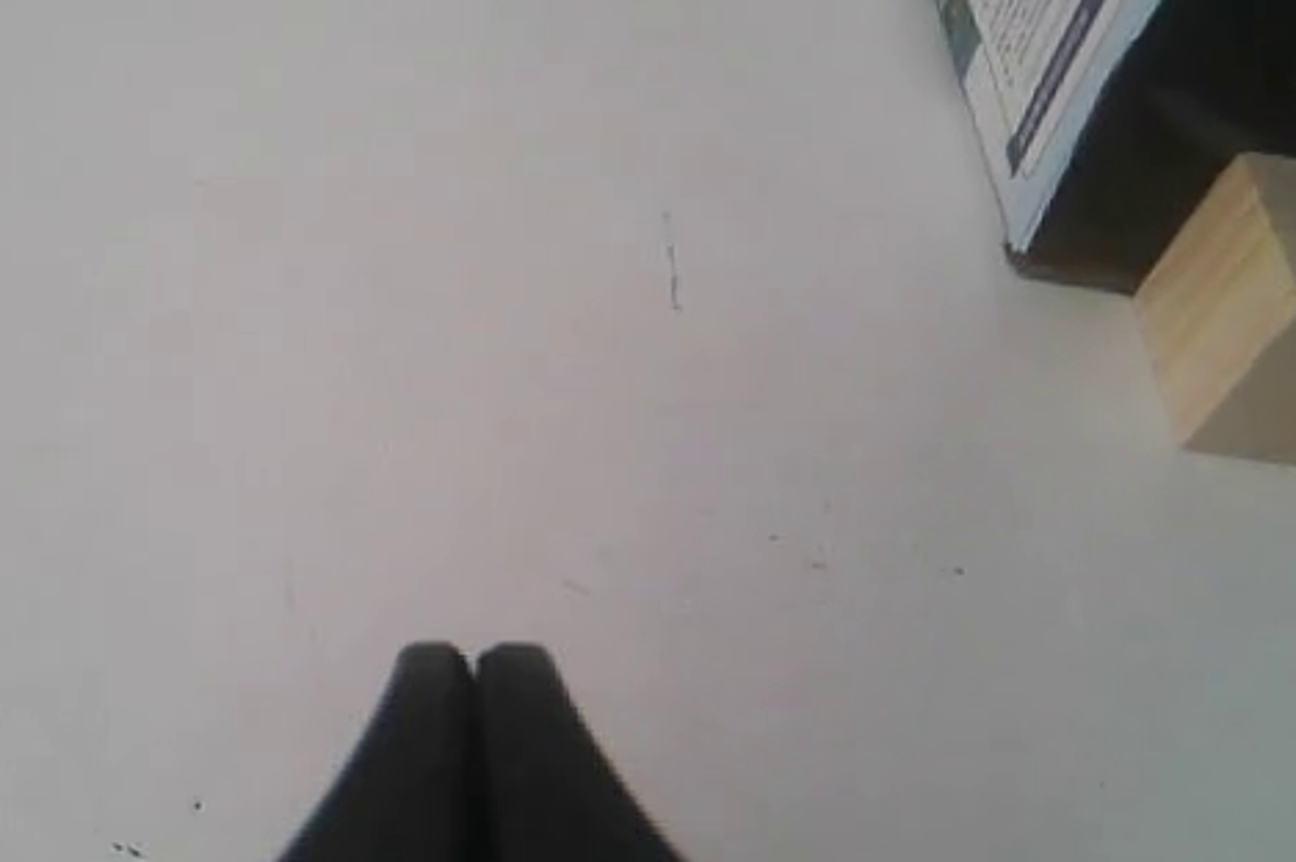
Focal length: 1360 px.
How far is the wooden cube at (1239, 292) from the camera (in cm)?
38.6
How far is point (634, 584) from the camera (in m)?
0.346
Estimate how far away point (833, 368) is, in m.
0.409
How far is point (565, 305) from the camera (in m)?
0.414
